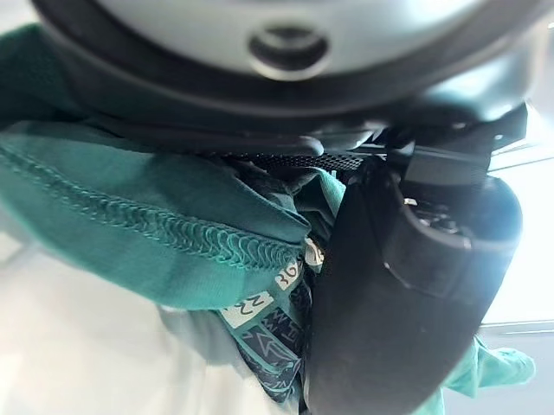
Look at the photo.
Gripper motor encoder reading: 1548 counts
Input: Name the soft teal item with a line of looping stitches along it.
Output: A piece of fabric
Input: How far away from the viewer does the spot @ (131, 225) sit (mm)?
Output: 59 millimetres
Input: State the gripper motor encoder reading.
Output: 1548 counts
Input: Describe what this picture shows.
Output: A close-up from a gripper's camera shows dark gripper parts over teal fabric with looped stitching and a patterned label, on a pale surface.
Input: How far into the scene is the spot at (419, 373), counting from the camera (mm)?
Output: 56 millimetres
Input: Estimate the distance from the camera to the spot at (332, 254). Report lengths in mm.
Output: 66 millimetres
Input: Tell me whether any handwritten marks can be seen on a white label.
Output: Yes, there are dark handwritten marks on a white label.
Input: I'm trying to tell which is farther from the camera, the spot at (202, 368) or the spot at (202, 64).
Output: The spot at (202, 368)
